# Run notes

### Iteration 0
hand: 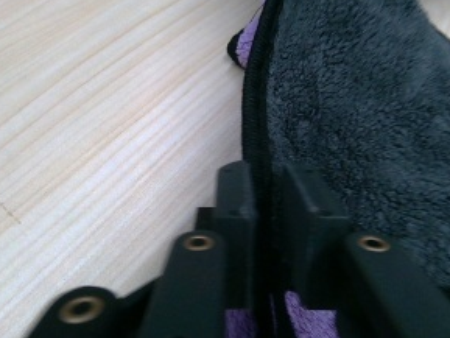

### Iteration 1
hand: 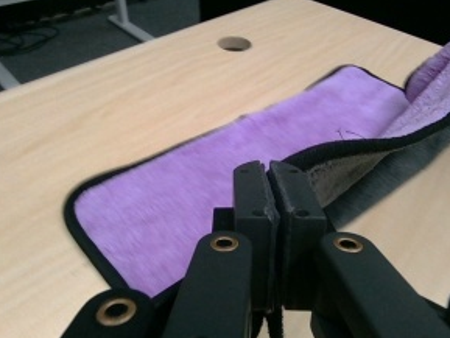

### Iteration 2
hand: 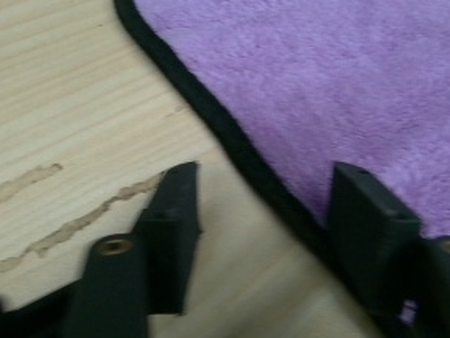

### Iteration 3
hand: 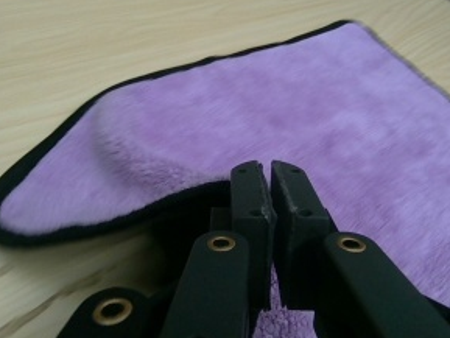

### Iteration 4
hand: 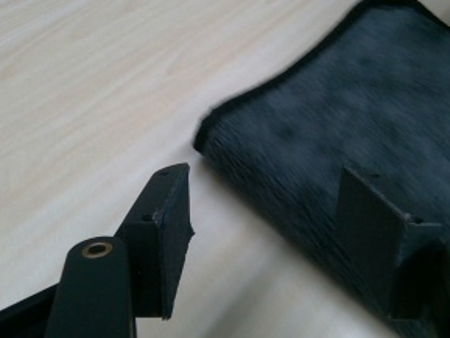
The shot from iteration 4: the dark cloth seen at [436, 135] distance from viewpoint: 17.4 centimetres
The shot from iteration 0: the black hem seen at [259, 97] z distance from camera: 14.2 centimetres
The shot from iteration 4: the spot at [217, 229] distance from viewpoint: 15.4 centimetres
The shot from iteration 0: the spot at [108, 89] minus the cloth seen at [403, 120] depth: 3.8 centimetres
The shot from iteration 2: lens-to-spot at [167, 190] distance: 8.1 centimetres
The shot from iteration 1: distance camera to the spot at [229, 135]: 34.1 centimetres
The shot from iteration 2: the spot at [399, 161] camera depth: 12.2 centimetres
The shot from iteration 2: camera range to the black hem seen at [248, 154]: 12.2 centimetres
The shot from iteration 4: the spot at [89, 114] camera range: 19.0 centimetres
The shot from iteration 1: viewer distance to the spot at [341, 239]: 7.2 centimetres
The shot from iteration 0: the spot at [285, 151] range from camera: 13.2 centimetres
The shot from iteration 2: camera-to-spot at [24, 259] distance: 11.0 centimetres
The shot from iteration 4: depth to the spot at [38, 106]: 19.3 centimetres
